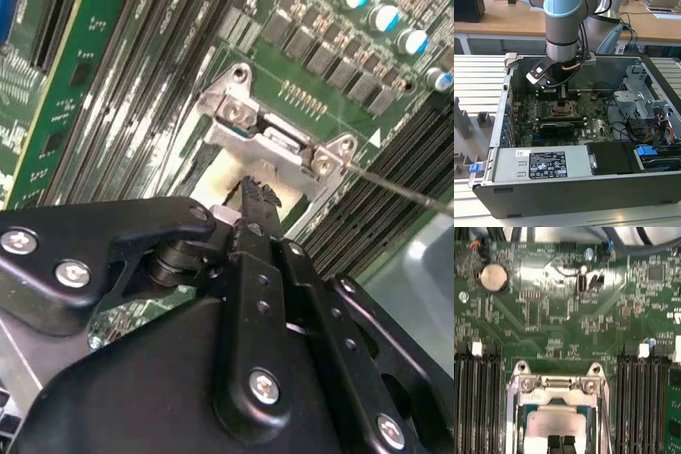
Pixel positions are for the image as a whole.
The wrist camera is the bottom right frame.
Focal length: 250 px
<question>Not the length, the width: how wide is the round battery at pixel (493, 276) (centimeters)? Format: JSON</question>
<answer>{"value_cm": 2.1}</answer>
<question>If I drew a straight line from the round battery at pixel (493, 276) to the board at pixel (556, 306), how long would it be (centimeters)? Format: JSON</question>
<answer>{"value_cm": 5.2}</answer>
